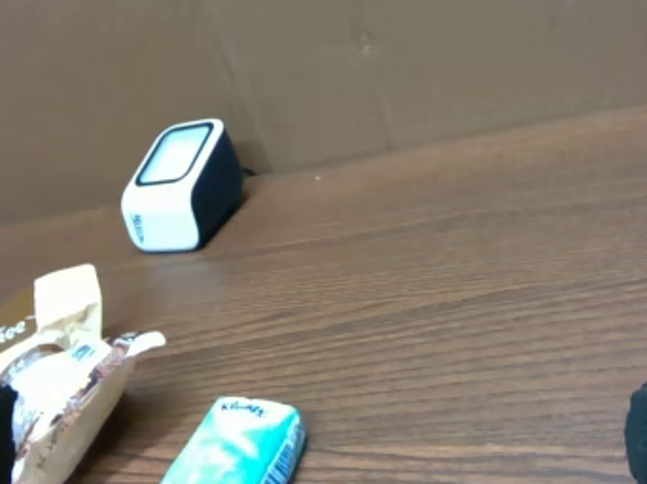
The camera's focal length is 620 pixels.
> Is a rightward move in the image the correct choice for getting from the pale pouch located at (34, 345) to the teal packet located at (224, 481)?
yes
> Is it true that the teal packet located at (224, 481) is anywhere but the right half of the image?
yes
